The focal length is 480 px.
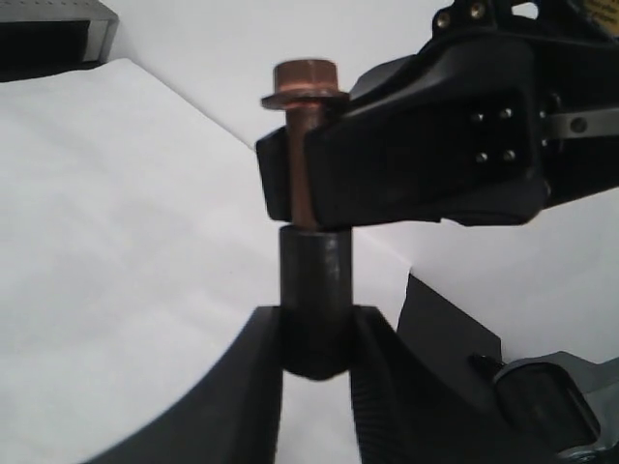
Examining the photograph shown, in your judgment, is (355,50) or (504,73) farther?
(355,50)

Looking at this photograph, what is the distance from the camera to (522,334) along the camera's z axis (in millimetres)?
731

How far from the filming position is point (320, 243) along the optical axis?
0.355ft

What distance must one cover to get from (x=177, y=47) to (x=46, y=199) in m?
0.365

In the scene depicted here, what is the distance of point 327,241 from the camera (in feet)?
0.356

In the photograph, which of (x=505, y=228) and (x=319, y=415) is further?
(x=505, y=228)

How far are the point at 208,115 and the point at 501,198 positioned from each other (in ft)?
2.334

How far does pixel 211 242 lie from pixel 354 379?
47.4 cm

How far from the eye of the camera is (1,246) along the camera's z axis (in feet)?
1.379

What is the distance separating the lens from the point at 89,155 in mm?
567

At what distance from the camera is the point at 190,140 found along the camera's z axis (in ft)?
2.300

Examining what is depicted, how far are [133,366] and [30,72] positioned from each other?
45.1 centimetres

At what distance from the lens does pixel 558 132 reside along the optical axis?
0.124 m

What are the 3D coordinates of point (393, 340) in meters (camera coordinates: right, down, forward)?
(0.016, 0.026, 0.095)

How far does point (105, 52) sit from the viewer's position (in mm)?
787

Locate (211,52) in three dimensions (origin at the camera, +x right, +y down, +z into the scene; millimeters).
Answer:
(-151, -242, 731)

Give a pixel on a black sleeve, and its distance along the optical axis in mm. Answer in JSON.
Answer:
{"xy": [314, 280], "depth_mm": 108}

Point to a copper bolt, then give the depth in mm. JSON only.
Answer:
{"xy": [307, 116], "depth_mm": 109}
